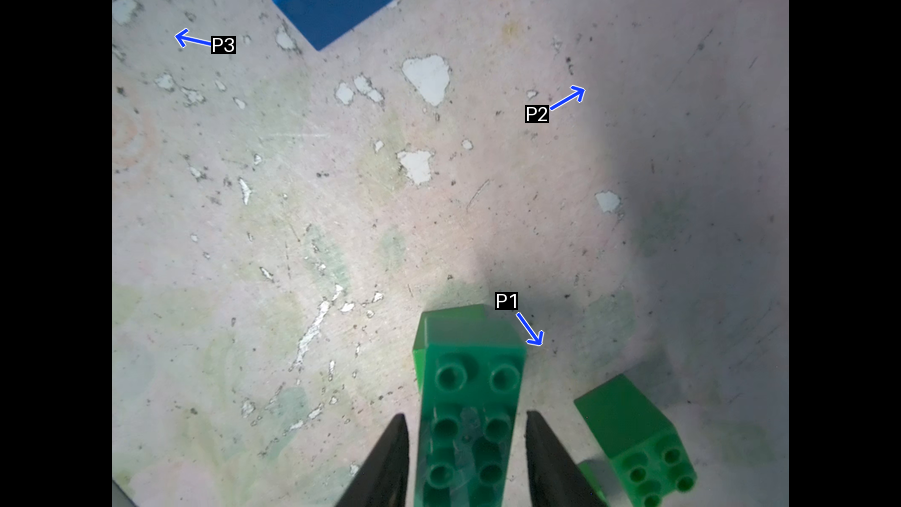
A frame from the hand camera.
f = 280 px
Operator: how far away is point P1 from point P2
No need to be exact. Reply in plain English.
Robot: They're about 118 millimetres apart.
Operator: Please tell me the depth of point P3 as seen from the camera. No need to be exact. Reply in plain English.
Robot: Close to 128 millimetres.
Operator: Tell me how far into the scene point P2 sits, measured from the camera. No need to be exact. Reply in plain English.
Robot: The depth is 132 millimetres.
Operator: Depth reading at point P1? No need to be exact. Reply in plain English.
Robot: Somewhere near 151 millimetres.
